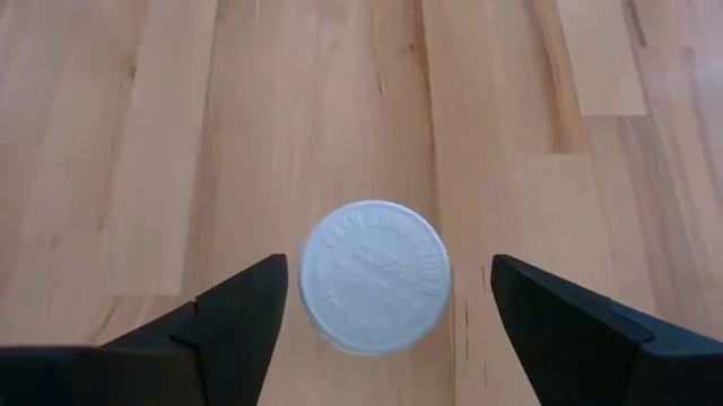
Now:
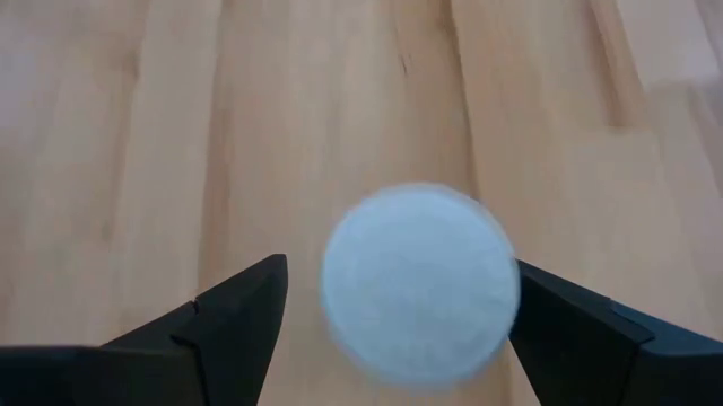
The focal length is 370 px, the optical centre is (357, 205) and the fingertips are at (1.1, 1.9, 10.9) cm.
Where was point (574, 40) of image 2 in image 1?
[529, 70]
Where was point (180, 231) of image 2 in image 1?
[169, 229]
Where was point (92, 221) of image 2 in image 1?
[87, 213]
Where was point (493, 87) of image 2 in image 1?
[456, 108]
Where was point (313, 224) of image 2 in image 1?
[293, 224]
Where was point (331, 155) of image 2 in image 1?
[310, 159]
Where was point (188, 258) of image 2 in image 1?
[175, 254]
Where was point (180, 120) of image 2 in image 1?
[173, 123]
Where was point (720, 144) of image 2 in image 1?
[641, 170]
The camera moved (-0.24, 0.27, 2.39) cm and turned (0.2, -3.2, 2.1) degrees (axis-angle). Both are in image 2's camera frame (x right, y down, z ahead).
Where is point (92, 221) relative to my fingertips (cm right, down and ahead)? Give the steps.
Match in image 1: (87, 213)
Lens distortion: small
Corrected for the turn = (87, 213) rotated by (-0.2, 3.2, -2.1) degrees = (118, 223)
Parallax in x = 118 − 92 = 26 px
Pixels from centre = 118 − 357 = -239 px
Depth = (focal length × move right − pixels from centre × move ahead) ÷ parallax = (370 × (-0.24) − (-239) × 2.39) ÷ 26 = (-88.8 − (-571.21)) ÷ 26 = 482.41 ÷ 26 = 18.6 cm
Right of the camera ≈ -13.6 cm
Down from the camera ≈ 0.8 cm
Offset = (right, down, depth) − fingertips = (-13.6, 0.8, 18.6) − (1.1, 1.9, 10.9) = (-14.7, -1.1, 7.7) cm
Between the fingers? no
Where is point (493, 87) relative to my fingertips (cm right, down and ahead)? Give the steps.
Match in image 1: (456, 108)
Lens distortion: small
Corrected for the turn = (456, 108) rotated by (-0.2, 3.2, -2.1) degrees = (475, 104)
Parallax in x = 475 − 493 = -18 px
Pixels from centre = 475 − 357 = 118 px
Depth = (focal length × move right − pixels from centre × move ahead) ÷ parallax = (370 × (-0.24) − 118 × 2.39) ÷ (-18) = (-88.8 − 282.02) ÷ (-18) = -370.82 ÷ (-18) = 20.6 cm
Right of the camera = (x − centre x) × depth ÷ focal length = (493 − 357) × 20.6 ÷ 370 = 7.6 cm
Down from the camera = (y − centre y) × depth ÷ focal length = (87 − 205) × 20.6 ÷ 370 = -6.6 cm
Offset = (right, down, depth) − fingertips = (7.6, -6.6, 20.6) − (1.1, 1.9, 10.9) = (6.5, -8.5, 9.7) cm
Between the fingers? no
